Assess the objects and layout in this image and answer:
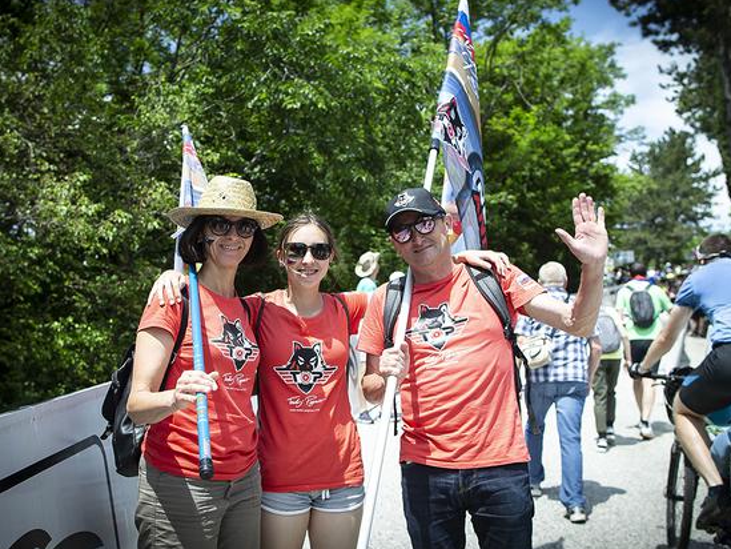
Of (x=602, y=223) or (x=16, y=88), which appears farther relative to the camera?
(x=16, y=88)

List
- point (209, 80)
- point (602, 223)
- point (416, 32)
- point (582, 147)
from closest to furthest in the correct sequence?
point (602, 223), point (209, 80), point (416, 32), point (582, 147)

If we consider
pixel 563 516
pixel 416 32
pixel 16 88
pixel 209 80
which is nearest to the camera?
pixel 563 516

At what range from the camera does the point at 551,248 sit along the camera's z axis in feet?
101

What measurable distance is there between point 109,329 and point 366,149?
6360mm

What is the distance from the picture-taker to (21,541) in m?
2.75

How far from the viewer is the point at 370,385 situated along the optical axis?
3107 mm

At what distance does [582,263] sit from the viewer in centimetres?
261

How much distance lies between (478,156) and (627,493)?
11.6 ft

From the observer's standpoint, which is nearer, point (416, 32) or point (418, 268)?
point (418, 268)

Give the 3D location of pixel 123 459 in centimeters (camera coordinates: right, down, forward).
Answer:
(-94, 71, 275)

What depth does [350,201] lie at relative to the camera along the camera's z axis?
14.4 metres

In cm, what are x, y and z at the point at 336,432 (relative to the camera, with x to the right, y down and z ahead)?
(-12, 67, 299)

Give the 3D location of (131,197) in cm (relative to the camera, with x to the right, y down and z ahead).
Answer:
(-321, -105, 969)

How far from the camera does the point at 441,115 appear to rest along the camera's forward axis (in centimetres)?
355

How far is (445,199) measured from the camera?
345 cm

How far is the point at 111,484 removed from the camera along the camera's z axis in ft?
11.8

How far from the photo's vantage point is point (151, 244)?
36.7 feet

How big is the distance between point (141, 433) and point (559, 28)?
2605 centimetres

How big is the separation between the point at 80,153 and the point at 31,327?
244 cm

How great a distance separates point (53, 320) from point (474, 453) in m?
8.07

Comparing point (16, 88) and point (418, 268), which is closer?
point (418, 268)

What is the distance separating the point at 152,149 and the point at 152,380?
8.33m
